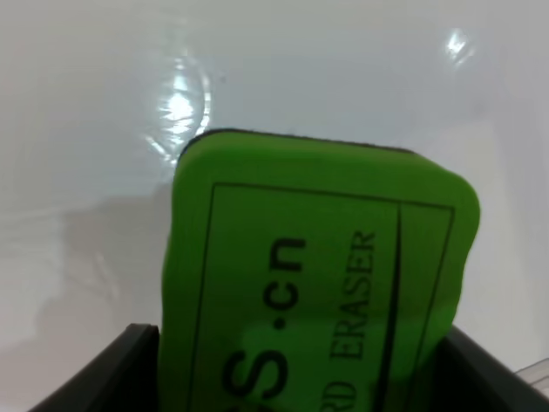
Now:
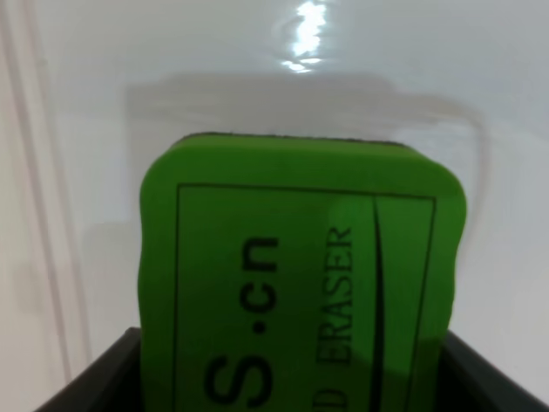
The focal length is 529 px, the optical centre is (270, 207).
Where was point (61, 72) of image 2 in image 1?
out of view
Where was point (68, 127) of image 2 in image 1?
out of view
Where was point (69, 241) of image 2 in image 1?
out of view
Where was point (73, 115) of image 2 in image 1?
out of view
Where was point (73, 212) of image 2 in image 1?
out of view
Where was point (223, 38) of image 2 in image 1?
out of view
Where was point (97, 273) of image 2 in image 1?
out of view
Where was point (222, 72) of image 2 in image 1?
out of view
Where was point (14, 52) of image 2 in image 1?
out of view
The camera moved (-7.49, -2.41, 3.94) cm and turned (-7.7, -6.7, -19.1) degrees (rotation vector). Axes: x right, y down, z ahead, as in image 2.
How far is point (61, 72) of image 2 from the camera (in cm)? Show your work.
In image 1: out of view, so can't triangulate
Depth by eye ≈ 20.7 cm
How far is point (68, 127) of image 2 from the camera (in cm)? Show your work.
In image 1: out of view, so can't triangulate
Depth by eye ≈ 21.3 cm
